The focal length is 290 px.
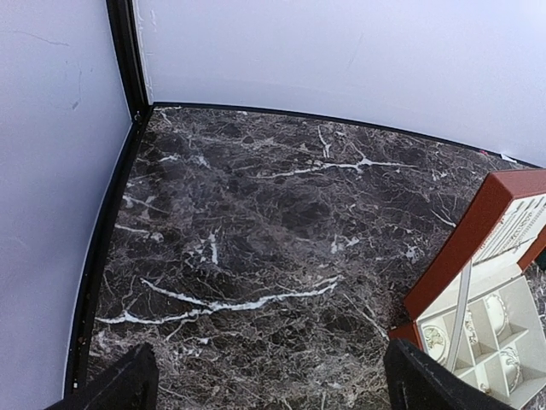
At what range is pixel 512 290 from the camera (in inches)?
12.47

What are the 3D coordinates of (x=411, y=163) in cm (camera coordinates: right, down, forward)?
(25.3, -7.4, 46.1)

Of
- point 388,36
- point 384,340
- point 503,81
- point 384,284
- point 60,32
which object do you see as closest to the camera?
point 60,32

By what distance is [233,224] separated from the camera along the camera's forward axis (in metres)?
0.360

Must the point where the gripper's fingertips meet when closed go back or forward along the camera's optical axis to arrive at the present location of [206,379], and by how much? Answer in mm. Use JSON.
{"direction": "forward", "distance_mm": 168}

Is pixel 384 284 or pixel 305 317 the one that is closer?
pixel 305 317

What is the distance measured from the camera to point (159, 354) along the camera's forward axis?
267 millimetres

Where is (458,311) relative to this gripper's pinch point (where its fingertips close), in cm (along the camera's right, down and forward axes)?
(16.2, 3.5, 10.8)

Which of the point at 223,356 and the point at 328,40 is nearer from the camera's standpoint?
the point at 223,356

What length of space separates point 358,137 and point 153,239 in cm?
36.1

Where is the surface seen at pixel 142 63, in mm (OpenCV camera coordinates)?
(-200, -232, 411)

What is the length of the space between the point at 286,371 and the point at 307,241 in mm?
158

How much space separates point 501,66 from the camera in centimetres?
37.1

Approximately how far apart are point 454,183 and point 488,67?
0.230m

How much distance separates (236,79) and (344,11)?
20.1cm

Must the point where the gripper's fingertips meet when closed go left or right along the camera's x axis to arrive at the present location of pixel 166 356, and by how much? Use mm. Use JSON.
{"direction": "left", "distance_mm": 106}

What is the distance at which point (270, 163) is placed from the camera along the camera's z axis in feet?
1.373

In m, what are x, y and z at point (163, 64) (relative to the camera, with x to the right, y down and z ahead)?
(-0.165, -0.228, 0.415)

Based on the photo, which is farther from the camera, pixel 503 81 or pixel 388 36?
pixel 503 81

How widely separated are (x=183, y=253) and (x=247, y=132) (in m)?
0.215

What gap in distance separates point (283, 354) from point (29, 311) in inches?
10.82

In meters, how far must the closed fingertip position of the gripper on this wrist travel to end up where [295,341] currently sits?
0.223

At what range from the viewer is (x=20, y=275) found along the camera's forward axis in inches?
8.33

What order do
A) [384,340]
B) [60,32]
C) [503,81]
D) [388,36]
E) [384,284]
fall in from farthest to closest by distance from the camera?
[503,81]
[388,36]
[384,284]
[384,340]
[60,32]

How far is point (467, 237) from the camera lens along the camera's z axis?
18.9cm

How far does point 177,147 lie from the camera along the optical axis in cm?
41.5

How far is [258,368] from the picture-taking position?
0.274 metres
